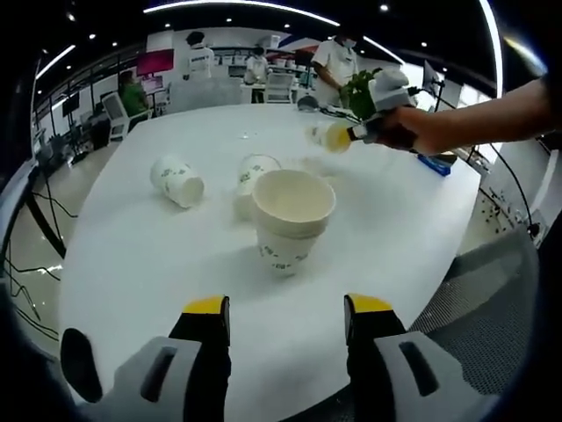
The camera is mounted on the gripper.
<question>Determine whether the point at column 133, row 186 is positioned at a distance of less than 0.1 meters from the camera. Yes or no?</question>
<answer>No.</answer>
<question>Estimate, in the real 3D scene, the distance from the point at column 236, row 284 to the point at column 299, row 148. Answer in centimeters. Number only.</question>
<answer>40.2</answer>
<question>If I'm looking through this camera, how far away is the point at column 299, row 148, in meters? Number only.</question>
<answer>0.490</answer>
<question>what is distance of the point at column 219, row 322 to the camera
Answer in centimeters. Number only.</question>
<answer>7.6</answer>
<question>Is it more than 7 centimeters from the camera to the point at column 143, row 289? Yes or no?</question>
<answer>Yes.</answer>
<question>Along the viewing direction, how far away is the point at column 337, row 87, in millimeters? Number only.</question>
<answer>1283</answer>
